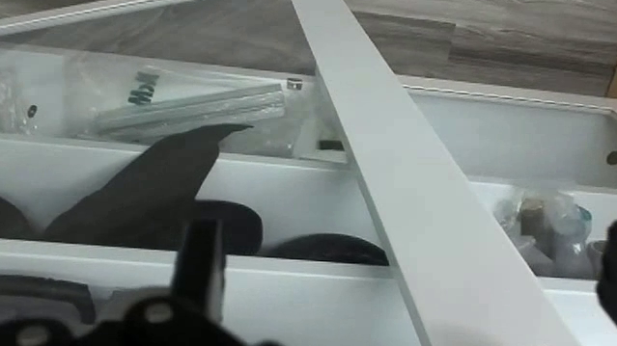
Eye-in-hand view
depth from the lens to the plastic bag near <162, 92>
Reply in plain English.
Roughly 1.242 metres.
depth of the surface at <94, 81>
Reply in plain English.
Roughly 1.230 metres.
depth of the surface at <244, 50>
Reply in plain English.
Roughly 1.315 metres.
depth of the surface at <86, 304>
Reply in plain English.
Roughly 0.671 metres.
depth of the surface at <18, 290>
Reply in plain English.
Roughly 0.657 metres.
